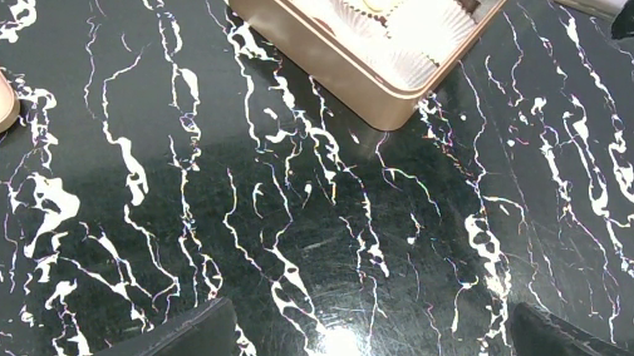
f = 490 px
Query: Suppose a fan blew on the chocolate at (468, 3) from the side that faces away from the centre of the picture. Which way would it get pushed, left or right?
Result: left
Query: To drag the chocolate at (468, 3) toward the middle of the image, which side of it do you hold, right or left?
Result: left
